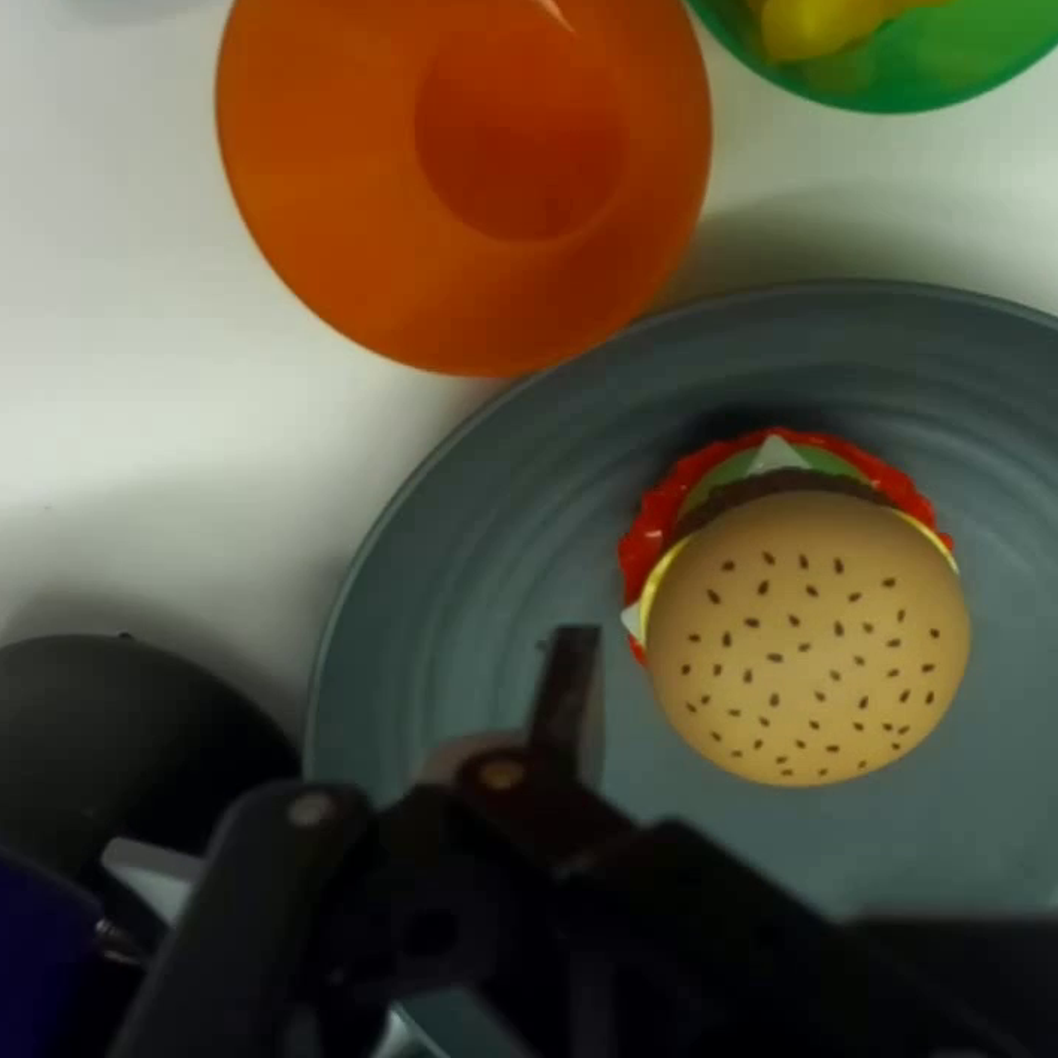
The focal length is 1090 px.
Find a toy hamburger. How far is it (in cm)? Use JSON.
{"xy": [793, 585], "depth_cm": 21.4}
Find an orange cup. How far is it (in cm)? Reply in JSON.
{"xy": [469, 120], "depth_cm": 24.5}
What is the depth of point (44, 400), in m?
0.267
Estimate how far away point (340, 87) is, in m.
0.210
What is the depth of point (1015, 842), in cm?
31.2
